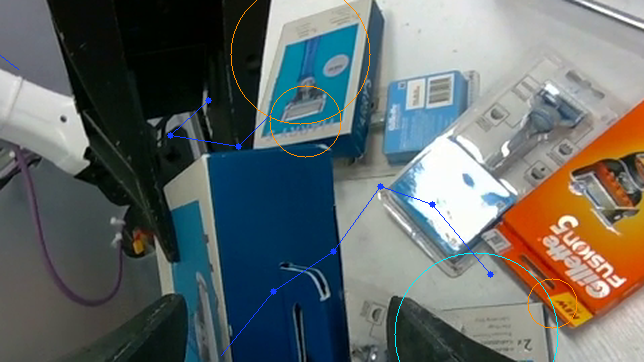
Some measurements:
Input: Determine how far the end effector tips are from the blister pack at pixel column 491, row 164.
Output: 35.0 cm
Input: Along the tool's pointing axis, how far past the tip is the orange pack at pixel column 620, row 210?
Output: 17.4 cm
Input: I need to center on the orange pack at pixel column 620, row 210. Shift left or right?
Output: right
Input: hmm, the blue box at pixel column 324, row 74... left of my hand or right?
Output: right
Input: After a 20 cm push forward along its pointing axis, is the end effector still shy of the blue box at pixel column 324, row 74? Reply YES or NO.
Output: YES
